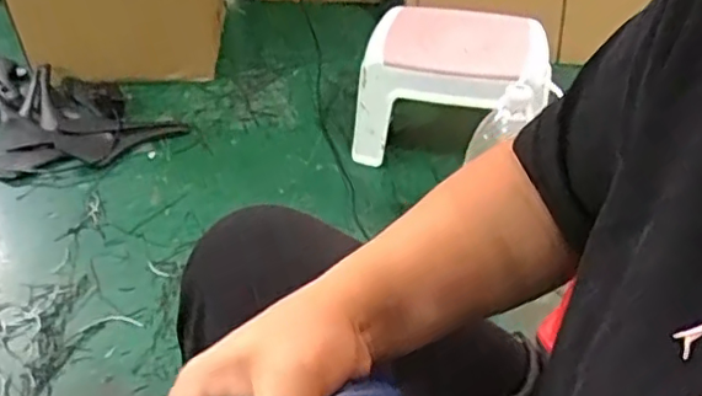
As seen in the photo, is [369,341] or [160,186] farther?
[160,186]

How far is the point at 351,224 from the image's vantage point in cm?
116.0

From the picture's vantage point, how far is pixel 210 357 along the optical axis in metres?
0.313

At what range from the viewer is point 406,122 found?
4.151ft

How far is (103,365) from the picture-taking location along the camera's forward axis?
924 mm

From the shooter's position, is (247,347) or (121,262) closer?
(247,347)

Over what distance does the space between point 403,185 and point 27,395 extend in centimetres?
65.2

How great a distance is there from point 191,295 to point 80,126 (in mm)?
908

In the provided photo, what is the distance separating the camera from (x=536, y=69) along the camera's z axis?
1073 millimetres

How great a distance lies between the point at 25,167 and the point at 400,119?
656 mm

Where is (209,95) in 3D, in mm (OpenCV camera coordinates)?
(-278, -202, 1373)

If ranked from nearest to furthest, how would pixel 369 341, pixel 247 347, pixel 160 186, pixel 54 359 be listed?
pixel 247 347
pixel 369 341
pixel 54 359
pixel 160 186

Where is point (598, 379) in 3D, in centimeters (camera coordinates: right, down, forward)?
(10.0, 7.3, 28.6)

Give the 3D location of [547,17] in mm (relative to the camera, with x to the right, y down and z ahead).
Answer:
(392, -359, 1396)

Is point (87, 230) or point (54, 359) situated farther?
point (87, 230)

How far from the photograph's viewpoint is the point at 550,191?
1.315 ft

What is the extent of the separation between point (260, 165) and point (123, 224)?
24.5 centimetres

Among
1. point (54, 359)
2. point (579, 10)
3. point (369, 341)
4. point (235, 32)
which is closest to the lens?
point (369, 341)

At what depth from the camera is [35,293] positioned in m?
1.007

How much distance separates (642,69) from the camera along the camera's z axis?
307 millimetres

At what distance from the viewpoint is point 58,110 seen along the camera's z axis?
1315mm

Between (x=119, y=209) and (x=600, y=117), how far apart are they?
941mm

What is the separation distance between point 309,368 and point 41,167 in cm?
104.6
